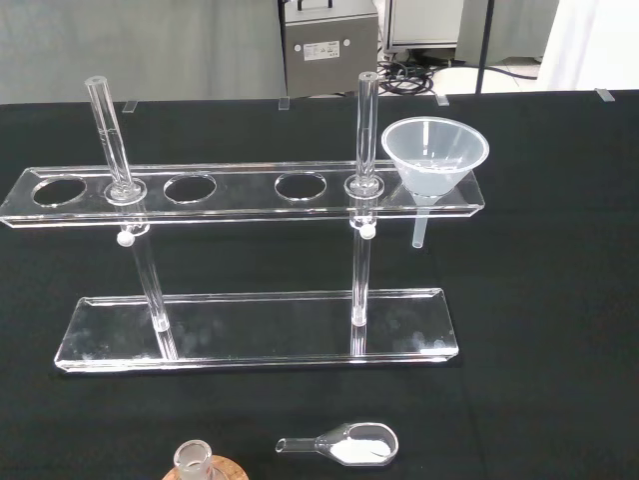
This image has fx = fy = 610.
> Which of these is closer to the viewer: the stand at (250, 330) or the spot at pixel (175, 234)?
Measured from the camera, the closer of the stand at (250, 330) and the spot at pixel (175, 234) is the stand at (250, 330).
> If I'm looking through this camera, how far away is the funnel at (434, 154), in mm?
The camera is separated from the funnel at (434, 154) by 547 mm.
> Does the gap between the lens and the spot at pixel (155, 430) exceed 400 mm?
yes
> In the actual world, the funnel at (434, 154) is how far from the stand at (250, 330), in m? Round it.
The Euclidean distance from the funnel at (434, 154) to the stand at (250, 330) measures 0.27 m.
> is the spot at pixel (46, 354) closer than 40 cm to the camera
no
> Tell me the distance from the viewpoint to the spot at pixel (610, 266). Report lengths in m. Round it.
The z-distance from the camera to the spot at pixel (610, 266) is 0.73 m.
